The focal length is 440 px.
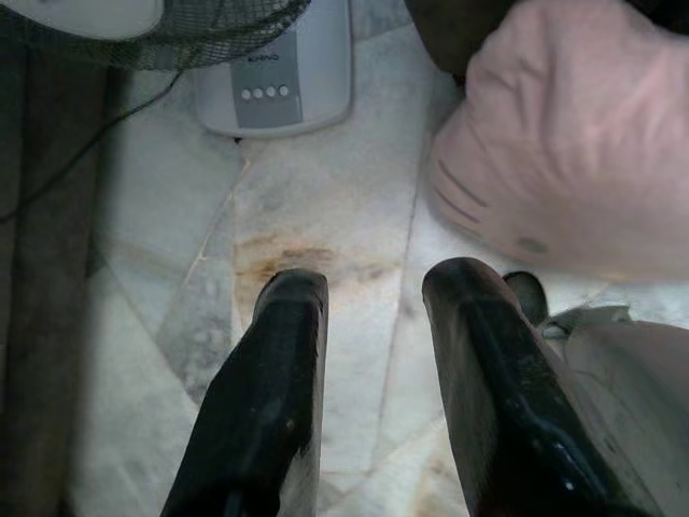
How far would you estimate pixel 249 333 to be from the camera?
7.1cm

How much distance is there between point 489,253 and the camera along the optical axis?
60.1 cm

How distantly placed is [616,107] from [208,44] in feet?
1.009

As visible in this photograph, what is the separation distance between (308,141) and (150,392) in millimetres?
458

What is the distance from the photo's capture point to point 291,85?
586mm

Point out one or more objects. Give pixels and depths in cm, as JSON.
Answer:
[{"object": "pillow", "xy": [561, 129], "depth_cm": 32.2}]

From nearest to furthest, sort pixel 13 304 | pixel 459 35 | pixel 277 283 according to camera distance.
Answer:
pixel 277 283, pixel 459 35, pixel 13 304

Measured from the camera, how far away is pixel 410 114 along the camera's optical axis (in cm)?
61.9

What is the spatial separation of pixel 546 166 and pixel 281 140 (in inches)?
15.54

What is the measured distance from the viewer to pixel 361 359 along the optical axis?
63.1cm

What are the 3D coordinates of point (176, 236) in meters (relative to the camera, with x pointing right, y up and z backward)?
(-0.264, 0.032, -0.663)

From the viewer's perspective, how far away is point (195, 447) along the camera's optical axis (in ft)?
0.186

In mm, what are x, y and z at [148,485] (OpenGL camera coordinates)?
(-325, -367, -701)

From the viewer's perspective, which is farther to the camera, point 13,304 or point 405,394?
point 405,394

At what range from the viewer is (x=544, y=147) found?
0.338 metres

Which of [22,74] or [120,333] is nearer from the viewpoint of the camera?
[22,74]

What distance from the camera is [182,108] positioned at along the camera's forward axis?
0.652 metres

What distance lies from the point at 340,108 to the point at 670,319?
0.518 metres
